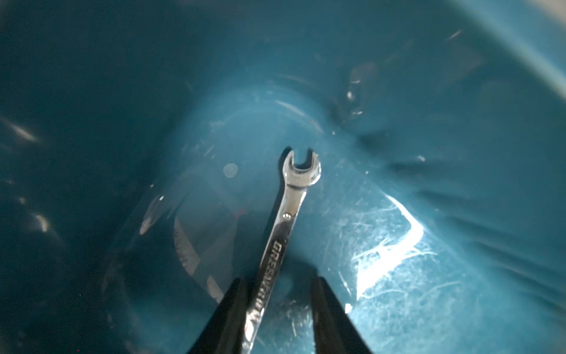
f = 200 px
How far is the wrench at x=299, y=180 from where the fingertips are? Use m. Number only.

0.050

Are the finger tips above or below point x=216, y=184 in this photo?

below

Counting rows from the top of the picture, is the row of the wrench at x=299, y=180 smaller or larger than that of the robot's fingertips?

smaller

